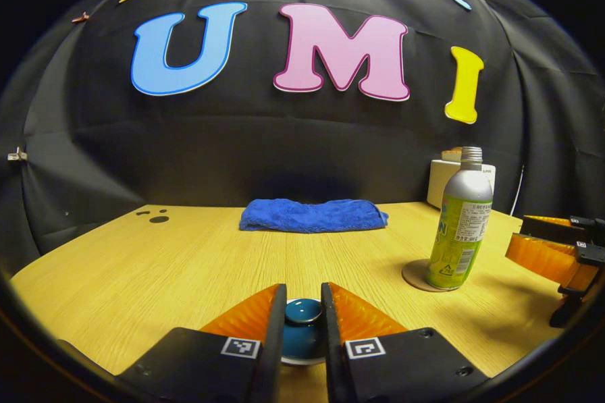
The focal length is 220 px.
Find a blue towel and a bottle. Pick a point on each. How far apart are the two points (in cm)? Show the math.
Blue towel: pixel (346, 215), depth ≈ 50.0 cm
Bottle: pixel (465, 208), depth ≈ 17.5 cm
Gap in the image plane ≈ 8.0 cm
Depth gap = 50.0 − 17.5 = 32.5 cm
Distance = √(gap in the image plane² + depth gap²) = √(8.0² + 32.5²) = 33.5 cm
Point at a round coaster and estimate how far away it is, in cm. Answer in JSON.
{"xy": [414, 269], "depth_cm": 25.7}
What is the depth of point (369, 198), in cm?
61.8
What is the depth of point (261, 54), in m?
0.427
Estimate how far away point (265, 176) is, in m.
0.559
